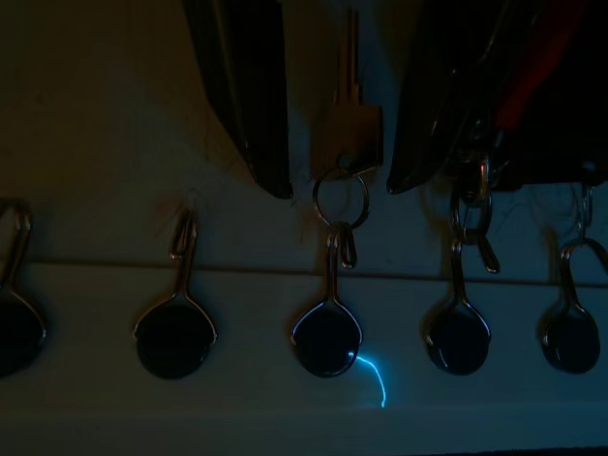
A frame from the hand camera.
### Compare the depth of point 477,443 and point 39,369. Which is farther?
Point 477,443.

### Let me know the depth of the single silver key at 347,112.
4.0 inches.

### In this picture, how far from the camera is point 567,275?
4.8 inches.

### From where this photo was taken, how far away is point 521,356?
4.7 inches.

